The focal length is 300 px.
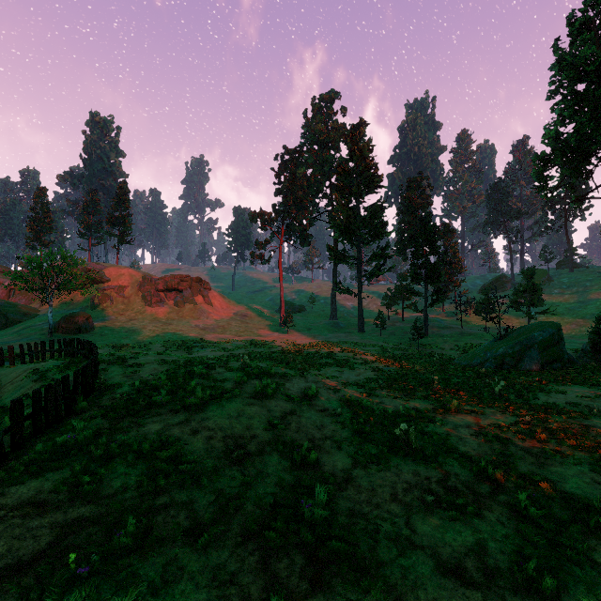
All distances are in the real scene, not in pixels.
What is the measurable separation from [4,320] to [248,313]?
3441 cm

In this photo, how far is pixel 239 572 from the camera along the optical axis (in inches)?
173

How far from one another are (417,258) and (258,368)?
1296 inches

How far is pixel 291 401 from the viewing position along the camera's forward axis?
36.2ft

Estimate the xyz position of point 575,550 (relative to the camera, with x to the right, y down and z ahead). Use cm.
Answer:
(426, 388, 466)

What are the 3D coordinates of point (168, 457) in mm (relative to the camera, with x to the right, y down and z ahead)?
(-2784, 3319, 6340)

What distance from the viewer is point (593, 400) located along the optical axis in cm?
1261

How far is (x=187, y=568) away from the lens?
14.1 ft

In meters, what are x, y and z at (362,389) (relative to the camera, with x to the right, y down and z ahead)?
(3.20, 4.62, 15.66)

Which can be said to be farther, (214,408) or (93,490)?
(214,408)

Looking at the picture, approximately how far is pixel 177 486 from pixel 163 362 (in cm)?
1098

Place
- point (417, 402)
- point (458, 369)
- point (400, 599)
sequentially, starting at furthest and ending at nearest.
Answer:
1. point (458, 369)
2. point (417, 402)
3. point (400, 599)

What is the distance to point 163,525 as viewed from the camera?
193 inches

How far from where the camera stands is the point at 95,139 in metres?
75.9

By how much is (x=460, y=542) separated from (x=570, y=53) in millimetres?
39153

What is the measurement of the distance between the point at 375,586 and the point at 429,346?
3345 cm

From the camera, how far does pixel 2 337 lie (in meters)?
35.9

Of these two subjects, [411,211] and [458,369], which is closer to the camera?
[458,369]

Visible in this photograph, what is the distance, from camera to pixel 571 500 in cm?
594

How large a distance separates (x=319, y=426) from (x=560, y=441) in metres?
6.95

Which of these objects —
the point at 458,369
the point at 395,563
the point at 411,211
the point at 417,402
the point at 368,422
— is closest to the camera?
the point at 395,563

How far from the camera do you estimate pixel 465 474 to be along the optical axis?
711 centimetres

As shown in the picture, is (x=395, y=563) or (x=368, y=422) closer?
(x=395, y=563)
